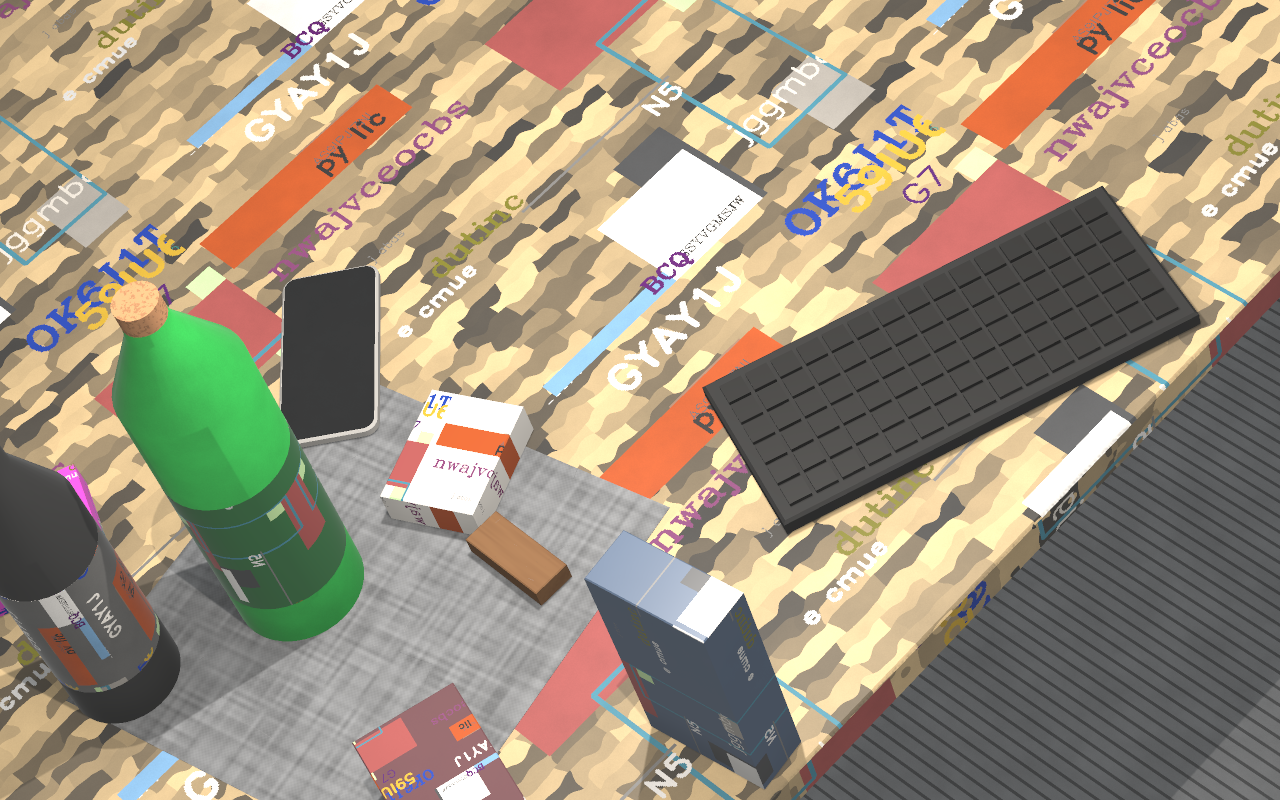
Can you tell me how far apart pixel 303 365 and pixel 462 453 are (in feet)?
0.544

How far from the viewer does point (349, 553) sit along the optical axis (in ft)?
6.939

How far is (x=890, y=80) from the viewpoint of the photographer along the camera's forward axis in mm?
2288

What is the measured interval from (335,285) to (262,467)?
0.318 meters

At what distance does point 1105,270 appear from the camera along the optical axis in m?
2.125

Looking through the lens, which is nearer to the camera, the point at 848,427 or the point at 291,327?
the point at 848,427

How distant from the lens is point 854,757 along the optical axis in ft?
9.161

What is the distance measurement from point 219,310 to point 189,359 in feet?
1.266

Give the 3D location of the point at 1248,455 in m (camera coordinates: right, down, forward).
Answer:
(0.539, 0.049, 2.878)

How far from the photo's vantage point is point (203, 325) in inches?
76.69

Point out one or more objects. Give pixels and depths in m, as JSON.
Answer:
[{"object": "box", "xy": [456, 462], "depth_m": 2.143}, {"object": "phone", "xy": [331, 355], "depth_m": 2.249}]

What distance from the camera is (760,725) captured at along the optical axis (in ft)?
6.354

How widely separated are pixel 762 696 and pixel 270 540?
0.336 meters

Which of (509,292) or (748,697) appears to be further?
(509,292)

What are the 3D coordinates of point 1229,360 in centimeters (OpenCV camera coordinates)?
(53.4, -3.6, 294.3)

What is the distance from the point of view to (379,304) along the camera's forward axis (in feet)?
7.453

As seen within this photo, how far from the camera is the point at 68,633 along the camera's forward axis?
2.031 metres

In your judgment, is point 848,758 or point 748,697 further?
point 848,758
